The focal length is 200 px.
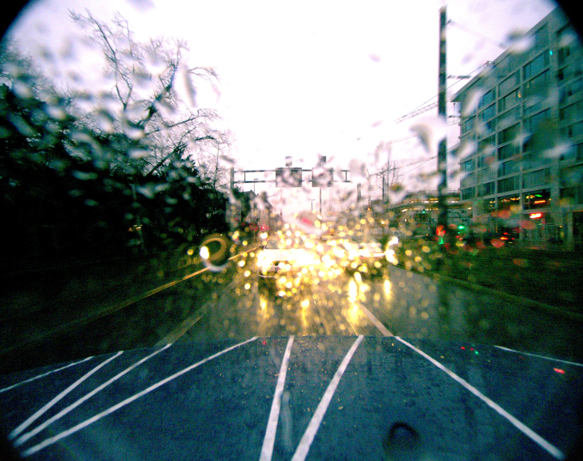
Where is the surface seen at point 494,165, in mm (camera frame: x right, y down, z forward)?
(39799, -13234, 40380)

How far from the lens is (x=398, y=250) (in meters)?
15.2

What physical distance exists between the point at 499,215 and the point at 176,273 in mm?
54611

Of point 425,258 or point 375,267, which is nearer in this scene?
point 375,267

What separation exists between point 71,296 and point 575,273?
46.4 feet

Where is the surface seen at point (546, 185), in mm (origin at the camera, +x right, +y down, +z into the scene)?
(39606, -7306, 31945)

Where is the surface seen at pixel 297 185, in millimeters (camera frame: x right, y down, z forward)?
(445, -4219, 18415)

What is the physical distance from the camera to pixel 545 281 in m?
5.95

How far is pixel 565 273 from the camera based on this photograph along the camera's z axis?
676cm

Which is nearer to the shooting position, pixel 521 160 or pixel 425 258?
pixel 425 258

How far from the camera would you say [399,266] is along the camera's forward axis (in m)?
8.53

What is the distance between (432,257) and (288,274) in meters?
9.21

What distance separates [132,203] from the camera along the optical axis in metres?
7.32

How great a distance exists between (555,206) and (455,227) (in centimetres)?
2585

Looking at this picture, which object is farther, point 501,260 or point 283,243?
point 501,260

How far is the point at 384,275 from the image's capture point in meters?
7.96

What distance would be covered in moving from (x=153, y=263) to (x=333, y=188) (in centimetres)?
1491

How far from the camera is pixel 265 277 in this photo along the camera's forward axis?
5957mm

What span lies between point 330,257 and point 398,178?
6.64 metres

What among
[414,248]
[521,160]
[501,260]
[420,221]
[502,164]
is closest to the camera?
[501,260]

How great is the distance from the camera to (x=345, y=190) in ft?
75.3

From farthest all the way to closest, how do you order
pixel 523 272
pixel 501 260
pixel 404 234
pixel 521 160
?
pixel 404 234 > pixel 521 160 > pixel 501 260 > pixel 523 272

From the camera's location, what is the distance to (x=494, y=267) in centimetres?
802
